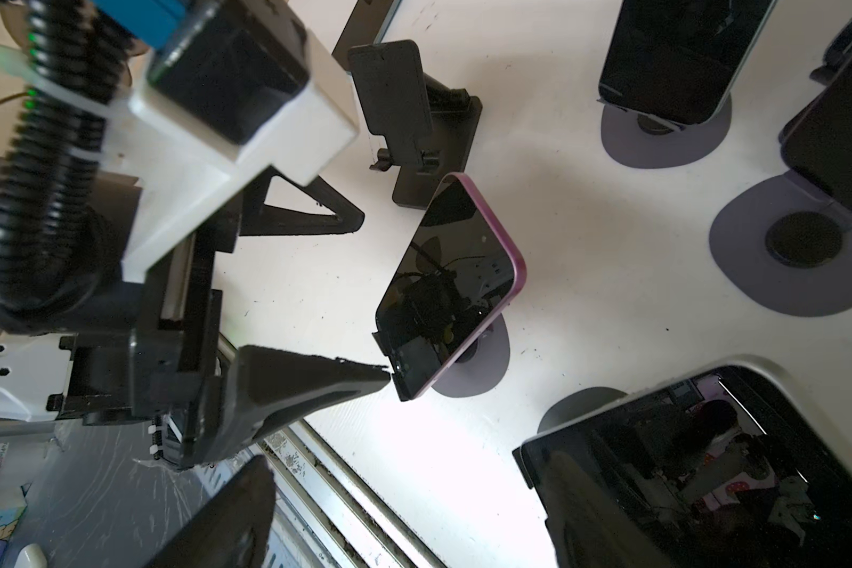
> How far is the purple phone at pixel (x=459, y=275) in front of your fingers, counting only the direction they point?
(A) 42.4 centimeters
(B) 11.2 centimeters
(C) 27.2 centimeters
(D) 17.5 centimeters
B
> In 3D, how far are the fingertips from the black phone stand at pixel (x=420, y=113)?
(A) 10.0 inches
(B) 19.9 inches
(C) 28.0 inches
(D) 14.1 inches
A
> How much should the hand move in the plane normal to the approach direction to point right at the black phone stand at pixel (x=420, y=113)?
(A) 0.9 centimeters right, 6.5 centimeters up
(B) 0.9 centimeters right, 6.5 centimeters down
A
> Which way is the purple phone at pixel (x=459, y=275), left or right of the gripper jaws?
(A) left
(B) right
B
